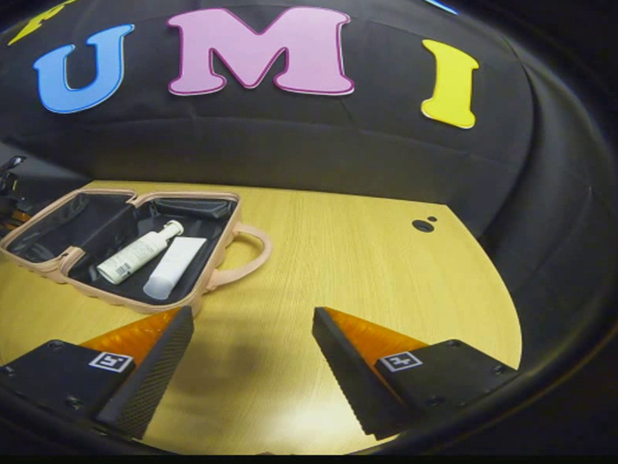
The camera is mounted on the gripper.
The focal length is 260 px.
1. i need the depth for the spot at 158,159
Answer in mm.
504 mm
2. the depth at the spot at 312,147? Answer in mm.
512 mm
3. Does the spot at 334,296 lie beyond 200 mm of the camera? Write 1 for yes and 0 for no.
1
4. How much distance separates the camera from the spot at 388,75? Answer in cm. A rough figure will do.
39 cm
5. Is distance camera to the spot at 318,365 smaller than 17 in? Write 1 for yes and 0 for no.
1
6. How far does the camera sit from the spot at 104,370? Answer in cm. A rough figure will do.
5 cm
